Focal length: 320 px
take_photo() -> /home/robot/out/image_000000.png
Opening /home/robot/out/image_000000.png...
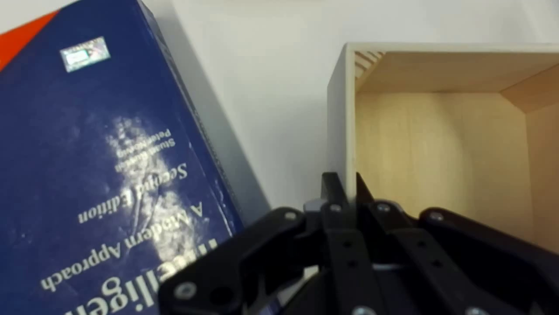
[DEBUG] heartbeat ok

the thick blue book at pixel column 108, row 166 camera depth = 170 millimetres
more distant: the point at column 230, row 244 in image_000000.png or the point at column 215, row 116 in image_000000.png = the point at column 215, row 116 in image_000000.png
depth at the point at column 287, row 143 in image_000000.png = 227 millimetres
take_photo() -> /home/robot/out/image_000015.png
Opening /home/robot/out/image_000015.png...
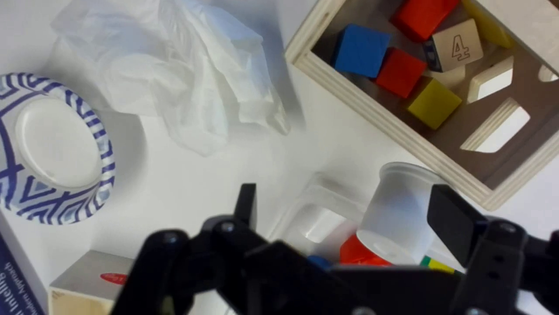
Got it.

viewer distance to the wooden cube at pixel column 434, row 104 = 275 millimetres
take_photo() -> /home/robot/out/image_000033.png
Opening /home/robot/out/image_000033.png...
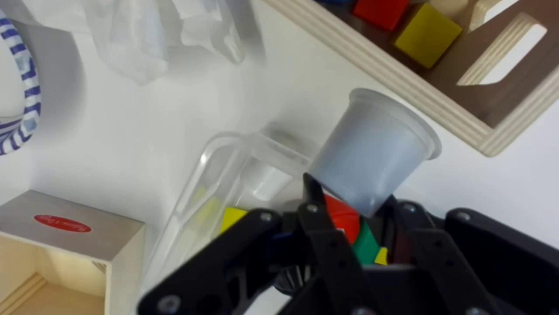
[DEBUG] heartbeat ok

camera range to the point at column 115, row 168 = 323 millimetres
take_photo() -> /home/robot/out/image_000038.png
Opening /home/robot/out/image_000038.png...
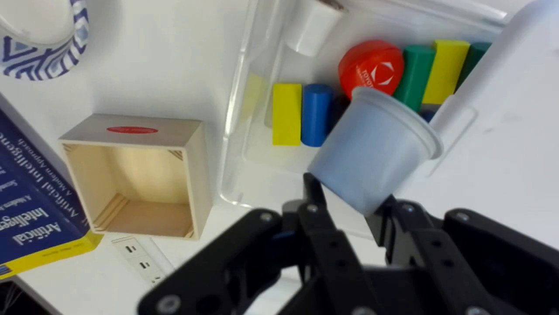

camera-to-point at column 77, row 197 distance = 441 millimetres
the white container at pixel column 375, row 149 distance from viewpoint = 137 millimetres
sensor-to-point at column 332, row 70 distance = 331 millimetres
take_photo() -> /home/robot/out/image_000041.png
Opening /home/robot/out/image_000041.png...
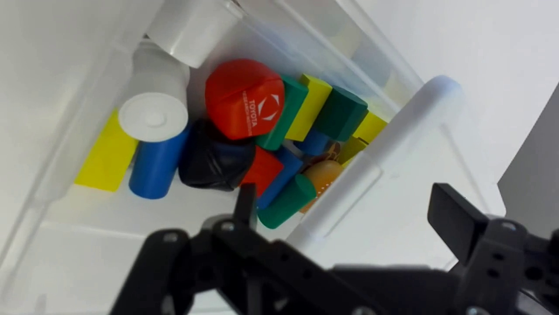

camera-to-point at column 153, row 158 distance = 228 millimetres
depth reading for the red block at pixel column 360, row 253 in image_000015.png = 308 millimetres
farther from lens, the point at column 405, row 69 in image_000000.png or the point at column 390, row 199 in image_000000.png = the point at column 390, row 199 in image_000000.png
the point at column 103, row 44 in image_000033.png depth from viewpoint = 234 millimetres
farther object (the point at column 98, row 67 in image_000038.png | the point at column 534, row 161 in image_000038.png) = the point at column 98, row 67 in image_000038.png
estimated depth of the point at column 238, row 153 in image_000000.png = 226 millimetres
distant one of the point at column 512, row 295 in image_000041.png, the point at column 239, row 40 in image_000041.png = the point at column 239, row 40 in image_000041.png
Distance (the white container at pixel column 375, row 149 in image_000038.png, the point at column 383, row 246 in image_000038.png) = 41 millimetres
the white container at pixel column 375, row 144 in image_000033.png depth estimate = 142 millimetres
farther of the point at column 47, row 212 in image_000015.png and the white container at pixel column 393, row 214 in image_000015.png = the point at column 47, row 212 in image_000015.png
